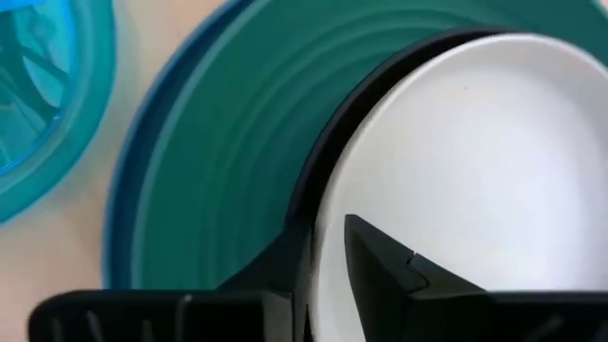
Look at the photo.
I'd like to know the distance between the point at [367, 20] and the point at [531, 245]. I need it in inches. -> 5.7 inches
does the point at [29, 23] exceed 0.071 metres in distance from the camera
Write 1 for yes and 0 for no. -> 1
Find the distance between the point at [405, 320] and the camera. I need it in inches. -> 2.5 inches
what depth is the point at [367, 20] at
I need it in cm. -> 14.9 centimetres
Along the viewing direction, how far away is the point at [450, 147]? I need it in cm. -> 14.0 centimetres
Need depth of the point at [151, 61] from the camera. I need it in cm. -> 12.8 centimetres
